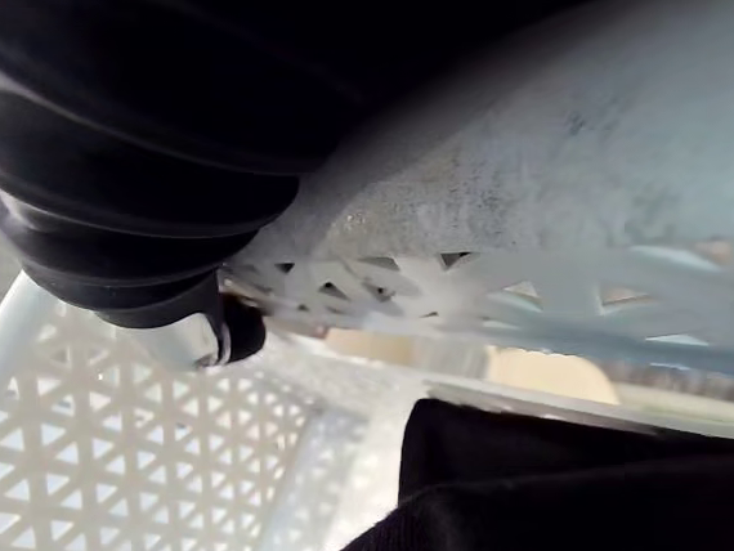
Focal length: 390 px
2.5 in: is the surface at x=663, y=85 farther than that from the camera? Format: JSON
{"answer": false}
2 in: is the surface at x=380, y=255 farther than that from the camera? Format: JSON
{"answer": true}
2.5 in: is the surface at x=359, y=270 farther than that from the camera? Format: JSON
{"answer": true}
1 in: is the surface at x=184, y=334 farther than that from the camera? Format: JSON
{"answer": true}
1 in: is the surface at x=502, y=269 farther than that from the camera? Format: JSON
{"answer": true}
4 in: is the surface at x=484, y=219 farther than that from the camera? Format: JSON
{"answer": false}
